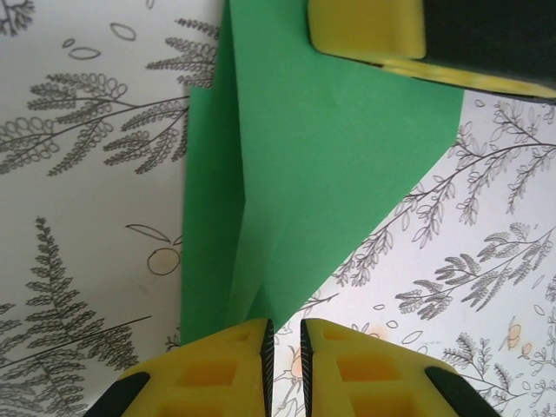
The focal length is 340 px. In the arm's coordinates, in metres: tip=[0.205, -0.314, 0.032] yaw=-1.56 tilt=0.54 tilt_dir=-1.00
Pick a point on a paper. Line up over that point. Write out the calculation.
Paper: at (321, 156)
Going straight down, the gripper lands at: (263, 308)
Offset right in the picture ≈ 0.021 m
Offset up in the picture ≈ 0.048 m
Picture right, in the arm's axes = (cos(yaw), sin(yaw)) = (cos(-1.56), sin(-1.56)) = (0.011, -1.000)
Picture up, in the arm's axes = (-sin(yaw), cos(yaw)) = (1.000, 0.011)
Move = offset right × picture right + offset up × picture up = 0.021 × (0.011, -1.000) + 0.048 × (1.000, 0.011) = (0.048, -0.020) m
Target = tip + move = (0.205, -0.314) + (0.048, -0.020) = (0.253, -0.334) m
Length of the move = √(0.048² + (-0.020)²) = 0.052 m
Lined up before moving (within 0.02 m)? 0.052 ≥ 0.02, so no
